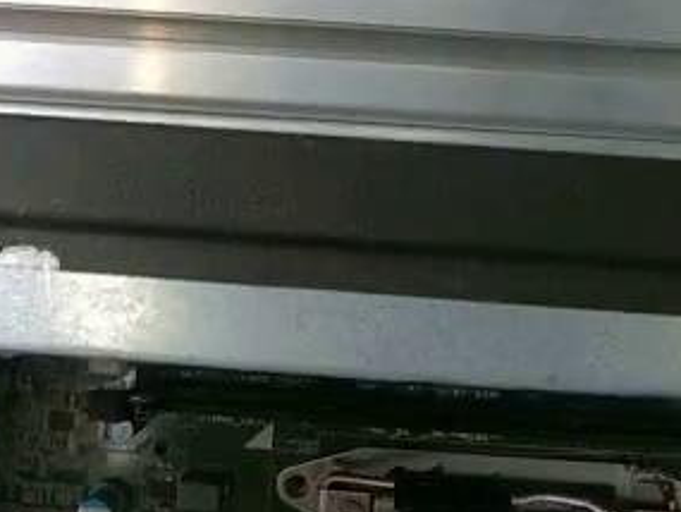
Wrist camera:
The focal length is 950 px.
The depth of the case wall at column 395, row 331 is 76 mm.
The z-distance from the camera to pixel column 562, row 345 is 76 mm.
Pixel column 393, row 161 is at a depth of 76 mm.
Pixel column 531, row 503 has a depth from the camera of 222 mm.
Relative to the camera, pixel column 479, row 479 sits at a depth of 226 mm.
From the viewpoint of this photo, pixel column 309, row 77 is 251 mm away.
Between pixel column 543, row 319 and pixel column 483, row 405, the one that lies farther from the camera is pixel column 483, row 405.
